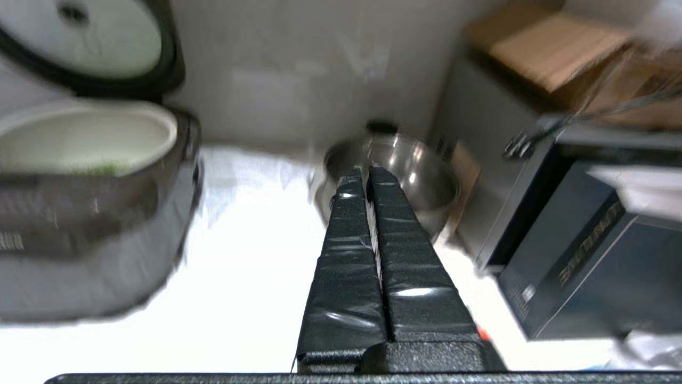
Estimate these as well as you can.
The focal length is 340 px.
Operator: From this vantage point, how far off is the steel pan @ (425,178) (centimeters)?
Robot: 69.0 cm
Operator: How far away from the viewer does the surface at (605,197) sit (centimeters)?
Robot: 38.8 cm
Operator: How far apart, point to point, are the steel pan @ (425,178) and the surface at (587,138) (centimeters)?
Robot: 30.4 cm
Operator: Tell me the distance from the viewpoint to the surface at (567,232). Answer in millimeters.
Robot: 439 mm
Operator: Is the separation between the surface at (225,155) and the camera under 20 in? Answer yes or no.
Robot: no
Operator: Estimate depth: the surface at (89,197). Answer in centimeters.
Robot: 35.2 cm
